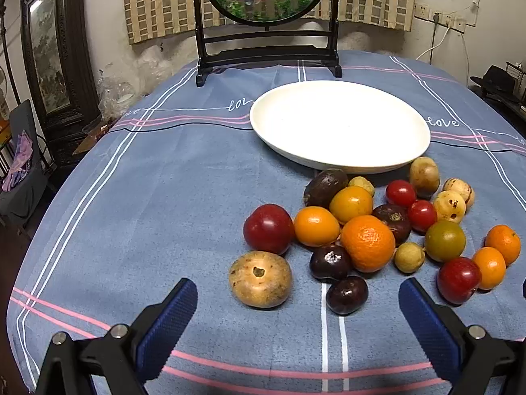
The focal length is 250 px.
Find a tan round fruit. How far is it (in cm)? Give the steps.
Position in the image: (259, 276)
Endpoints: (257, 307), (263, 251)
Size in pixels = √((263 - 257)² + (307 - 251)²) = 56 px
Real size ≈ 4.1 cm
Depth = focal length × real size / size in pixels = 250 × 4.1 / 56 = 18.3 cm
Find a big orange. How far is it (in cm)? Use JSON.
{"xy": [367, 239], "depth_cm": 17.4}
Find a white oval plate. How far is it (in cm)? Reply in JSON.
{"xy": [356, 128], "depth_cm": 34.5}
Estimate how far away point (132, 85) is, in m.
1.112
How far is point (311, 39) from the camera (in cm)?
103.5
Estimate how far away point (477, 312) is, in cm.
15.8
